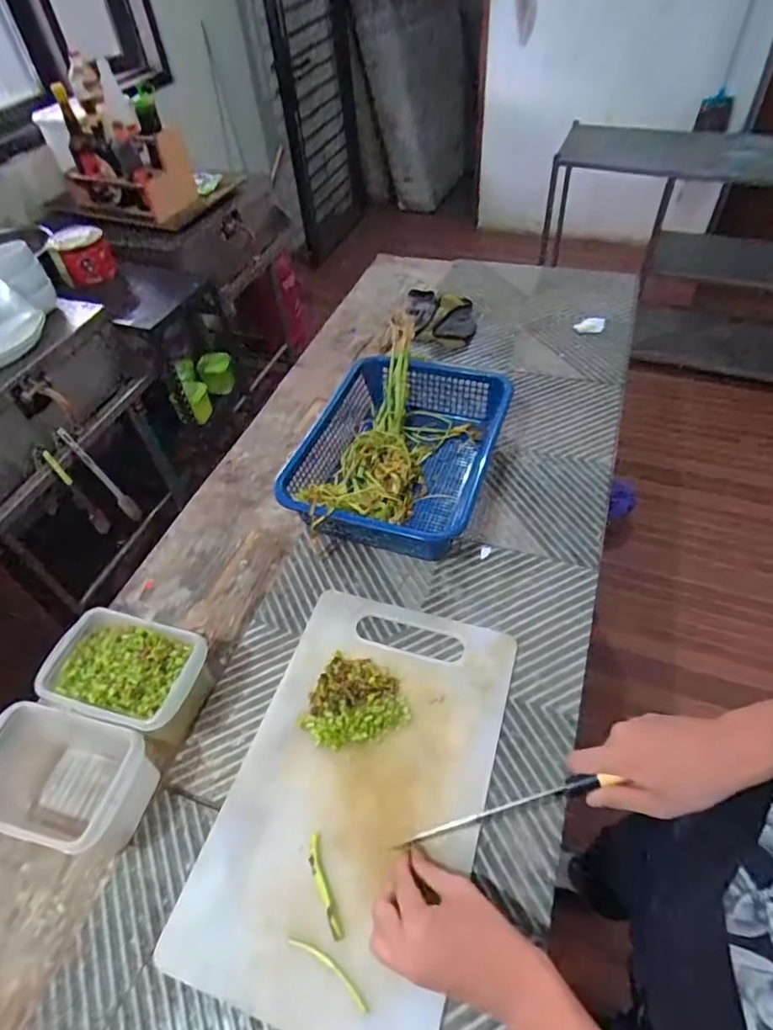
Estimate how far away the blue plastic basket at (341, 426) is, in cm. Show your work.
Edges: (423, 360), (359, 543)
Real span: about 28.2 cm
Apparent span = sqrt((423 - 359)^2 + (543 - 360)^2) = 194 px
Focal length: about 560 px
Distance from the camera = focal length * real span / apparent span = 560 * 28.2 / 194 = 81.4 cm
